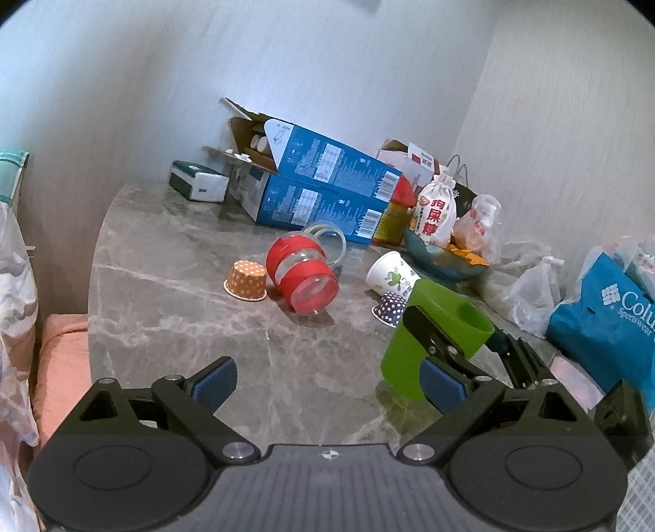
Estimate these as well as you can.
(1) Tell me which of the surface at (x=484, y=124) and the surface at (x=133, y=104) is more distant from the lens.
Solution: the surface at (x=484, y=124)
(2) how about the table located at (x=246, y=348), is it farther than 160 mm from the camera
Yes or no?
Solution: yes
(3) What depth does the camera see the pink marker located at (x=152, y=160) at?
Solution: not in frame
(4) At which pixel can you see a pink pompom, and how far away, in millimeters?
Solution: not in the image
(5) distance camera the surface at (x=501, y=186)
Solution: around 986 mm
